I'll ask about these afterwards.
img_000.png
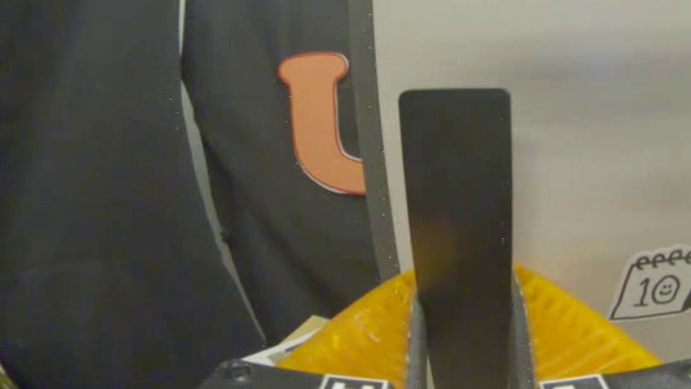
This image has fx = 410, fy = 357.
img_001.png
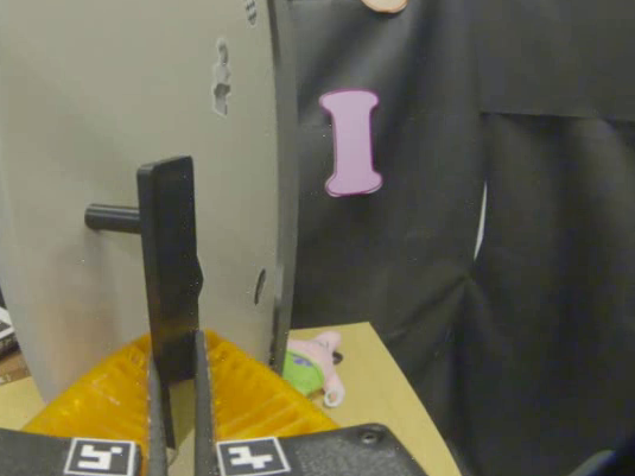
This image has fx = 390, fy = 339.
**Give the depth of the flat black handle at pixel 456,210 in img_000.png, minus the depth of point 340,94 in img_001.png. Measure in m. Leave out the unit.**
-0.765

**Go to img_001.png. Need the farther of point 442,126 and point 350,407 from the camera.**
point 442,126

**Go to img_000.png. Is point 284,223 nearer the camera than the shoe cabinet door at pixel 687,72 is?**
nope

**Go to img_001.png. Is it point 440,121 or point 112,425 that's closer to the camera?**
point 112,425

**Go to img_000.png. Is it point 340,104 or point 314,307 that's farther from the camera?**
point 314,307

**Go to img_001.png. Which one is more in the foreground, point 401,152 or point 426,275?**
point 401,152

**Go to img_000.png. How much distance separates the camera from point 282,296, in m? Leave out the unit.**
1.126

